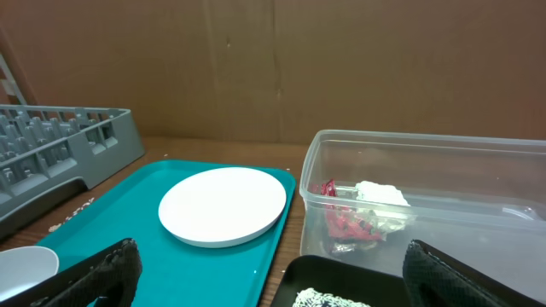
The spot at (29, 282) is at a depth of 30 cm.
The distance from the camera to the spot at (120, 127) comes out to 56 cm.
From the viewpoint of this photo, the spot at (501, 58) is 47 cm away.
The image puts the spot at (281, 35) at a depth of 54 cm.
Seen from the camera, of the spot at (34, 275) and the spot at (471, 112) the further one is the spot at (471, 112).
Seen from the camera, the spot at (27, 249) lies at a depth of 30 cm.
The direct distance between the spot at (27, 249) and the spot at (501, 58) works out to 73 cm.
